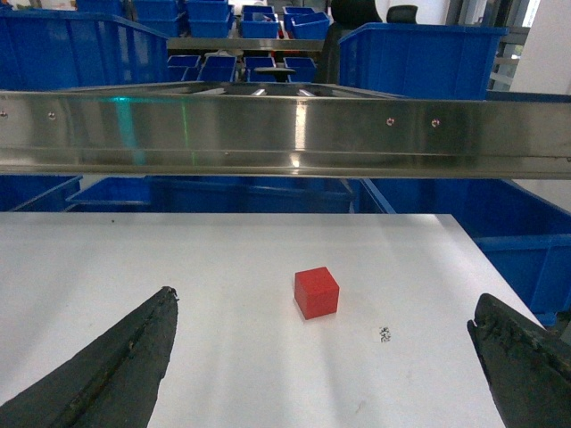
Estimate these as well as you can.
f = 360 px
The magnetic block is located 25.6 cm from the end effector's fingertips.
